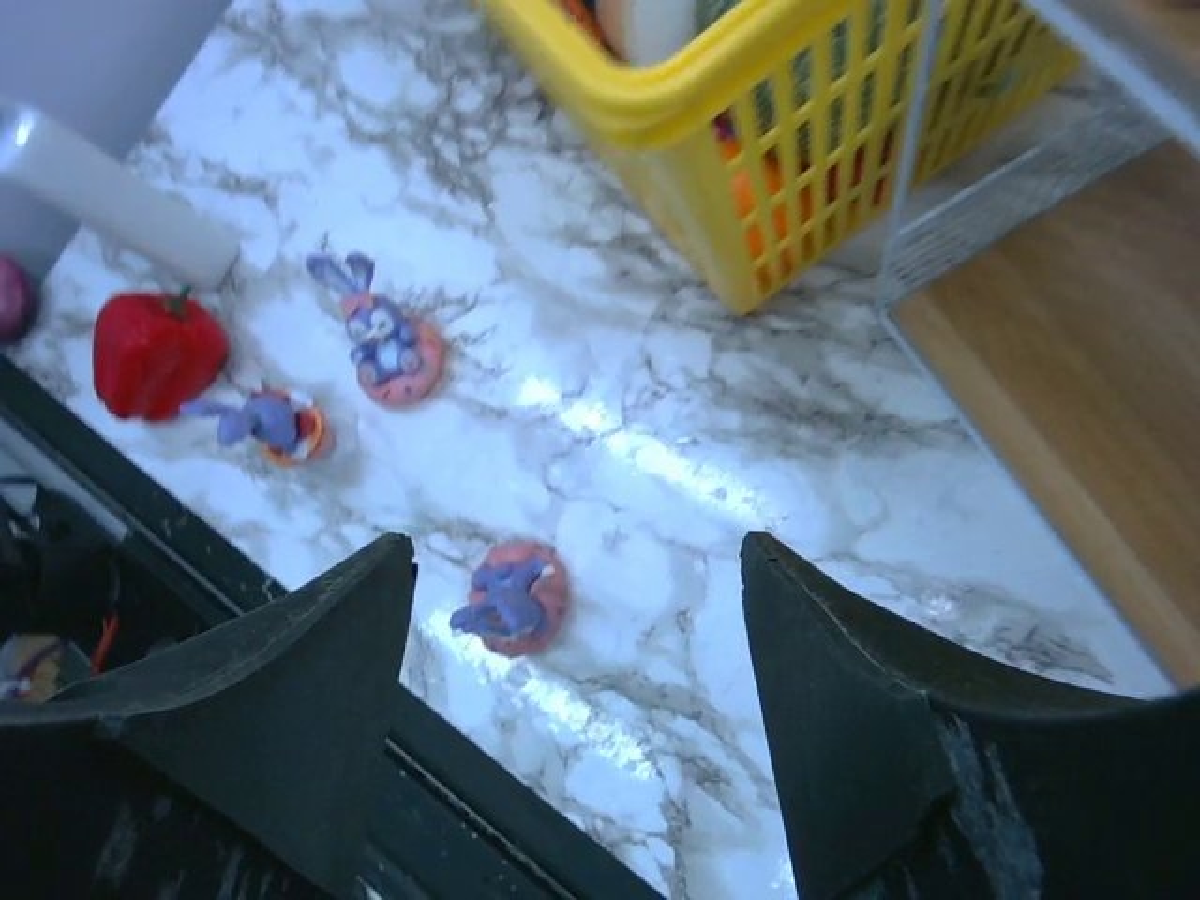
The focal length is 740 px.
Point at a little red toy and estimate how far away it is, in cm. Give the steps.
Position in the image: (160, 347)
Edges: (156, 293), (164, 418)
Apparent span = √((164 - 156)² + (418 - 293)²) = 125 px
Actual span ≈ 9.0 cm
Depth = focal length · actual span / apparent span = 740 · 9.0 / 125 = 53.3 cm
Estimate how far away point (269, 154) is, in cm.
58.8
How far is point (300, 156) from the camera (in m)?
0.577
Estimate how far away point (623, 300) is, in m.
0.462
